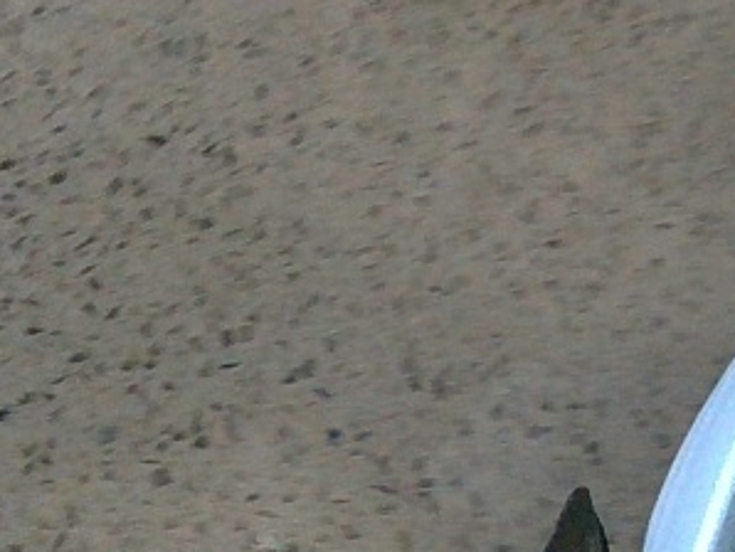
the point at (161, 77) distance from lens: 17 cm
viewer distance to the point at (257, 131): 17 cm
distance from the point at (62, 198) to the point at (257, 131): 3 cm
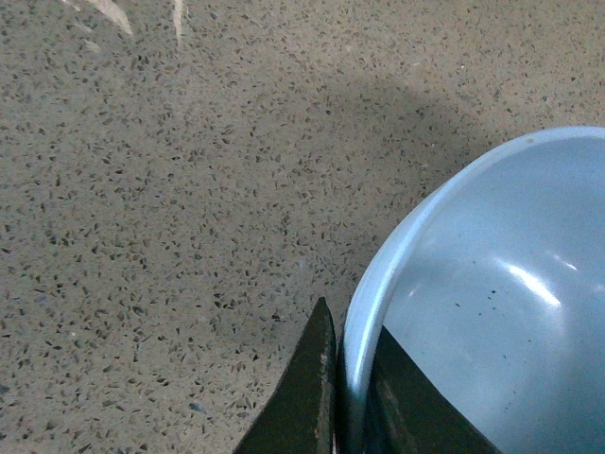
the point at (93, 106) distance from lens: 14 cm
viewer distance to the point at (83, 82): 14 cm
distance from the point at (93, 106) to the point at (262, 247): 8 cm
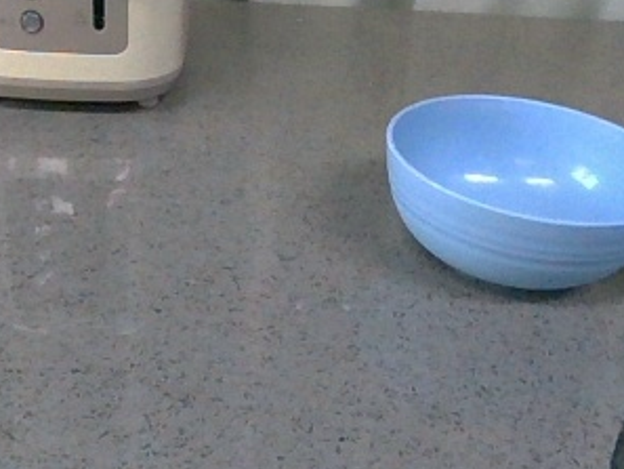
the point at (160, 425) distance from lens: 30 cm
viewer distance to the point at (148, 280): 38 cm
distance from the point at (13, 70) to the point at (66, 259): 18 cm
